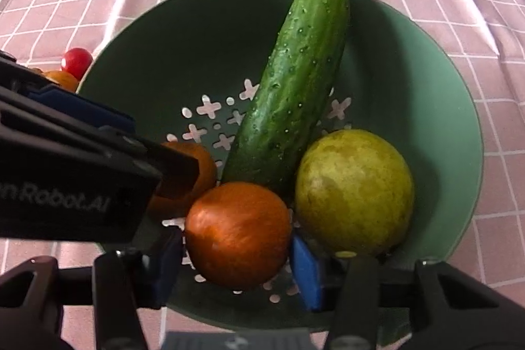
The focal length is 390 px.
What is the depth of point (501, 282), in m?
0.189
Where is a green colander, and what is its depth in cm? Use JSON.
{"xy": [184, 69], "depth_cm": 24.2}
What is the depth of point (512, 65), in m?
0.279
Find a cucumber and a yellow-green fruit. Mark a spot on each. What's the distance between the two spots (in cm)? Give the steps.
Cucumber: at (270, 143), depth ≈ 19.6 cm
Yellow-green fruit: at (353, 186), depth ≈ 16.9 cm
Gap across the image ≈ 4.1 cm
Depth gap = 19.6 - 16.9 = 2.7 cm
Straight-line distance = √(gap across the image² + depth gap²) = √(4.1² + 2.7²) = 4.9 cm
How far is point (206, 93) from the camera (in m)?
0.263
